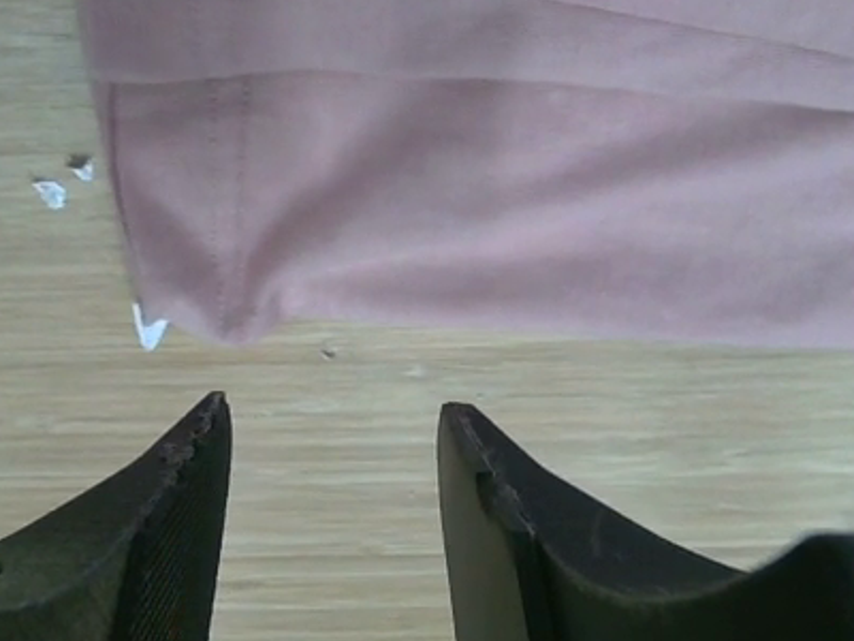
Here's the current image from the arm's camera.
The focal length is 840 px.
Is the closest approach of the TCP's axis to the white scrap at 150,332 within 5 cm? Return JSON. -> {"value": false}
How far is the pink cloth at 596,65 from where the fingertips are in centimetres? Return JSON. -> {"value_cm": 9.2}
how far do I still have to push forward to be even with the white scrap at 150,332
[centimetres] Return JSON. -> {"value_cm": 5.5}
